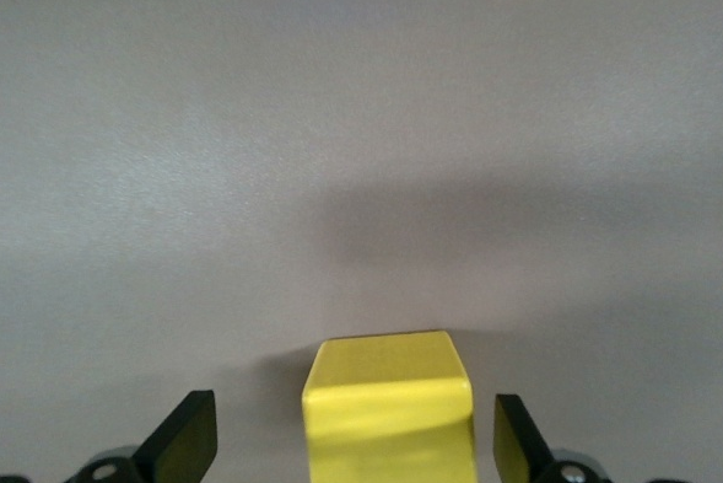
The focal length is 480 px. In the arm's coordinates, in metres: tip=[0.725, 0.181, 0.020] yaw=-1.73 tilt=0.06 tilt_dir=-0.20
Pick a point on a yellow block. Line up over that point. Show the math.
Yellow block: pixel (388, 429)
Going straight down, the gripper lands at: (359, 406)
Gap right in the image ≈ 0.010 m
Gap up in the image ≈ 0.006 m, after correcting for the viewing angle (in raw pixels, the point is below the landing spot)
Image right, in the arm's axes = (cos(yaw), sin(yaw)) = (cos(-1.73), sin(-1.73)) = (-0.159, -0.987)
Image up, in the arm's axes = (-sin(yaw), cos(yaw)) = (0.987, -0.159)
Move = gap right × image right + gap up × image up = 0.010 × (-0.159, -0.987) + 0.006 × (0.987, -0.159) = (0.004, -0.011) m
New position = tip + move = (0.725, 0.181) + (0.004, -0.011) = (0.729, 0.170) m
Length of the move = √(0.004² + (-0.011)²) = 0.012 m
Already lined up (within 0.02 m)? 0.012 < 0.02, so yes
